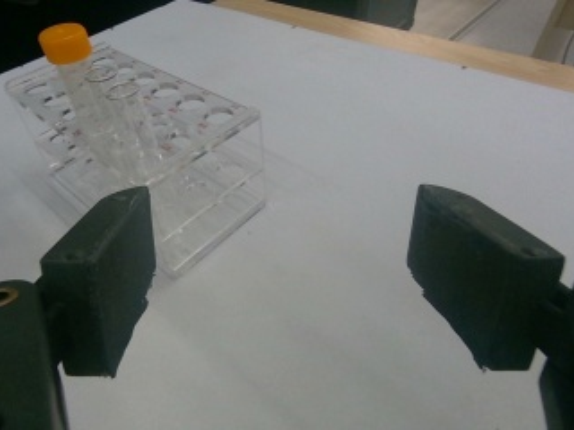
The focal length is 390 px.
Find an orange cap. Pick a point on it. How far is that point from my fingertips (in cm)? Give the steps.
Where the fingertips would meet: pixel (285, 237), depth ≈ 11.2 cm
Orange cap: pixel (63, 40), depth ≈ 17.2 cm
Ahead = object depth - fingertip depth = 17.2 - 11.2 = 6.0 cm
Right of the fingertips ≈ -9.3 cm
Down from the fingertips ≈ -8.4 cm
Distance = sqrt(ahead^2 + right^2 + down^2) = sqrt(6.0^2 + (-9.3)^2 + (-8.4)^2) = 13.9 cm
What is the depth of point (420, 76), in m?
0.367
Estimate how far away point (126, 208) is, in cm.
8.8
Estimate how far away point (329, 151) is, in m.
0.298
